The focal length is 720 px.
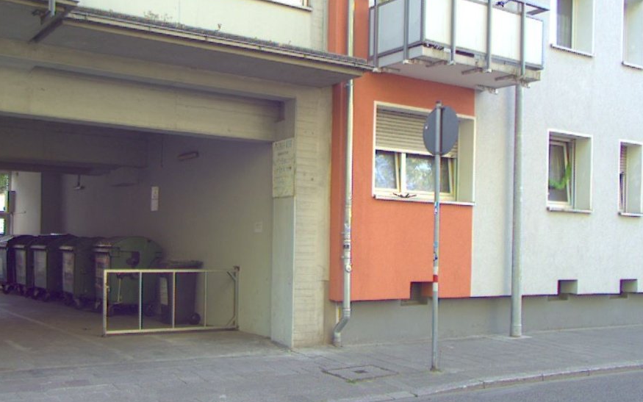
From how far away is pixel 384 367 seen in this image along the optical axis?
8.89 m

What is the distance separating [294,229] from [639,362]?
16.6 feet

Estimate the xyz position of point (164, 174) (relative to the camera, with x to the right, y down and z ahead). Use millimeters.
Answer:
(-3005, -488, 13589)

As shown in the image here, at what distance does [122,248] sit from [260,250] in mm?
3280

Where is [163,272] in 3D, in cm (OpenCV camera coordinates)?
(-269, 116, 1203)

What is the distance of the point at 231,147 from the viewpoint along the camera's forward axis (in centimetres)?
1172

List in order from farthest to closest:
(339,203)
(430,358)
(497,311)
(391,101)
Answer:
(497,311) → (391,101) → (339,203) → (430,358)

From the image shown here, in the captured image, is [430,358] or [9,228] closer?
[430,358]

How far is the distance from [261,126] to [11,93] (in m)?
3.59

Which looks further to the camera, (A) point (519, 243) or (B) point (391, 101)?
(A) point (519, 243)

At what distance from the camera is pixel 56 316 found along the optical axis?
11633mm

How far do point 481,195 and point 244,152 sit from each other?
156 inches

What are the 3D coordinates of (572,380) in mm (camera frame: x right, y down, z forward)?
(2936, 2056, 9044)

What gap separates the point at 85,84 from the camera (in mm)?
8840

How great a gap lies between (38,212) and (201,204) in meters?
7.94

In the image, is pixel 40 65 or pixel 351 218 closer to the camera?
pixel 40 65

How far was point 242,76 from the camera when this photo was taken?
31.8 feet

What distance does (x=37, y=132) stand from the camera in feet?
42.4

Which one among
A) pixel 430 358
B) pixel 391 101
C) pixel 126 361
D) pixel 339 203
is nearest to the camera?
pixel 126 361

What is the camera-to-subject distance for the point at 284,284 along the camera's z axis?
10.1m

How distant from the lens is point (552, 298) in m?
13.8

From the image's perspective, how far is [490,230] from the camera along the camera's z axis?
491 inches

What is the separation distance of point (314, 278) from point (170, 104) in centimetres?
308
